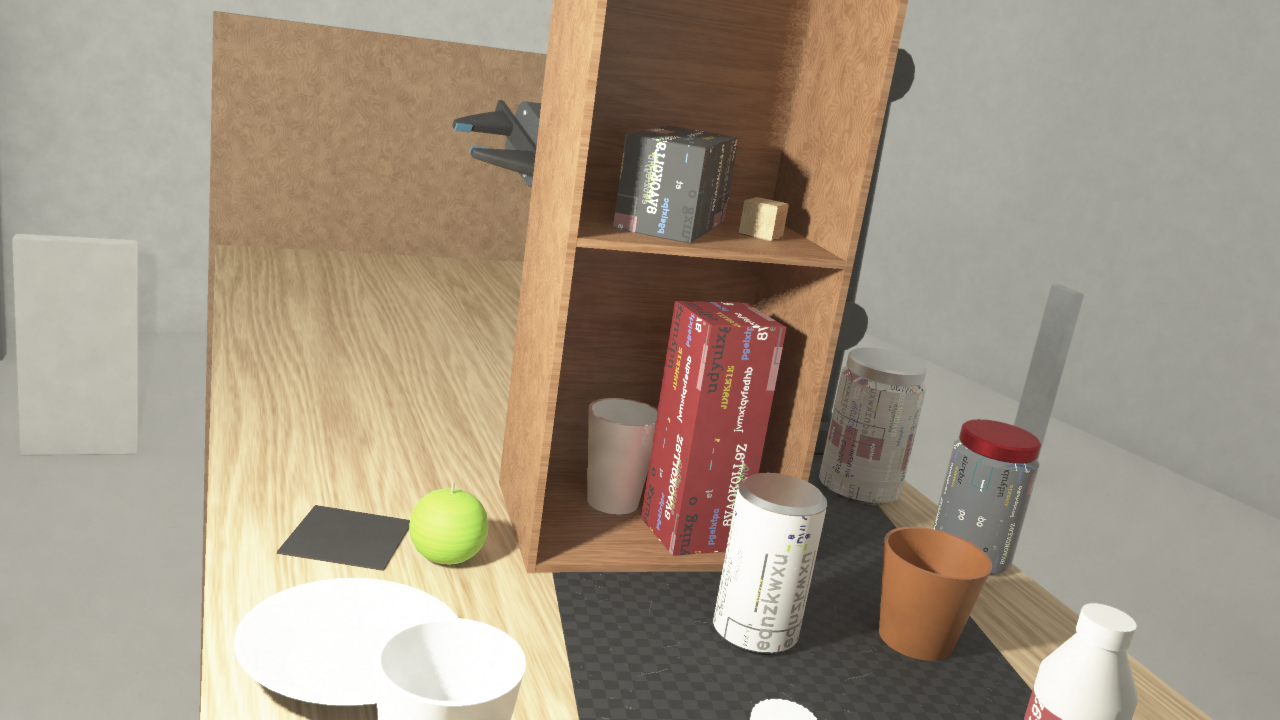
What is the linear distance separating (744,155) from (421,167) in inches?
36.32

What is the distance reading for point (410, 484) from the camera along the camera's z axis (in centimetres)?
98.5

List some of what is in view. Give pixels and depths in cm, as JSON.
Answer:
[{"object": "block", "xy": [763, 218], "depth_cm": 87.5}, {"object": "bottle", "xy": [1088, 671], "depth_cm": 61.6}]

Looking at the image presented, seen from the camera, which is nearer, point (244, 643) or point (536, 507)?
point (244, 643)

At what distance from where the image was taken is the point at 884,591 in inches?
32.73

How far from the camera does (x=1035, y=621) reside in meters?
0.91

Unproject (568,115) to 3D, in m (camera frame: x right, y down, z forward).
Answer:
(-0.053, -0.182, 0.799)

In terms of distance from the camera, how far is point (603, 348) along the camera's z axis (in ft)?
3.26

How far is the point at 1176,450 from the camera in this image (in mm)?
4110

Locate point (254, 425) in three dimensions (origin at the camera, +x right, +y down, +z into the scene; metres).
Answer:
(-0.381, 0.065, 1.060)

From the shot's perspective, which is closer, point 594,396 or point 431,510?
point 431,510

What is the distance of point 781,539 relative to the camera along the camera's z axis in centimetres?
76.4

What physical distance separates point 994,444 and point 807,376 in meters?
0.18

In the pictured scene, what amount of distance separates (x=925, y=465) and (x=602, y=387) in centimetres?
301.5

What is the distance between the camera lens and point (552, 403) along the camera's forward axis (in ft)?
2.69

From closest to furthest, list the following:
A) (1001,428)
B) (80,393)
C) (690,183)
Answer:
(690,183)
(1001,428)
(80,393)

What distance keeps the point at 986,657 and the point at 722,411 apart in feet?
0.93

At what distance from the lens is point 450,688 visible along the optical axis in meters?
0.62
